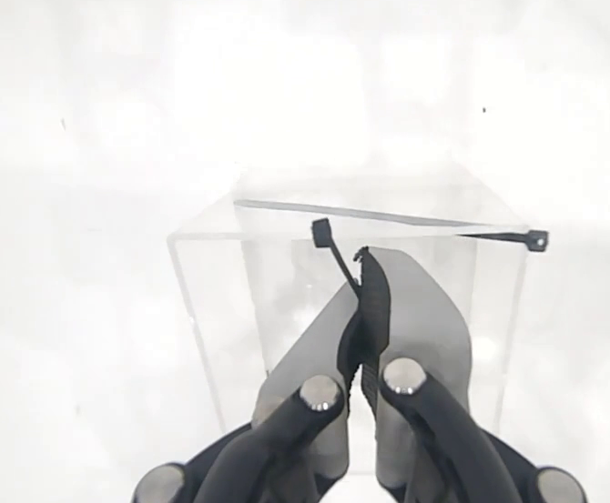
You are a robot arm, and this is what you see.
greater camera distance (pixel x=443, y=467, pixel x=372, y=36):
Pixel x=372, y=36.
measured depth of pixel x=386, y=273:
10.7 cm.
pixel x=89, y=14 to pixel x=443, y=467 dist:
15.0 cm.
depth reading for pixel x=517, y=137:
12.3 cm.
camera range to pixel x=444, y=423:
6.9 cm.
pixel x=89, y=14 depth from viewpoint:
13.3 cm.
